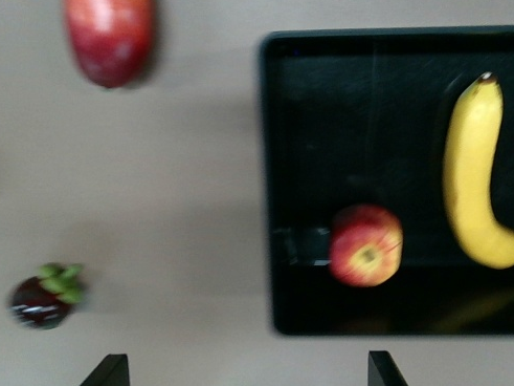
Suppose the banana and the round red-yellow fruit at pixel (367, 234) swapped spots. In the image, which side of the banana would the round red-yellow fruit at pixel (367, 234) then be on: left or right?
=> right
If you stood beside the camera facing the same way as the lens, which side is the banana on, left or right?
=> right
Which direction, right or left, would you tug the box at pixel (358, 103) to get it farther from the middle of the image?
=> right
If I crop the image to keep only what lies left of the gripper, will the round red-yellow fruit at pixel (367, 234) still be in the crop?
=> no
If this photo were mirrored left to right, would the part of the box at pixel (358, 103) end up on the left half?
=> yes
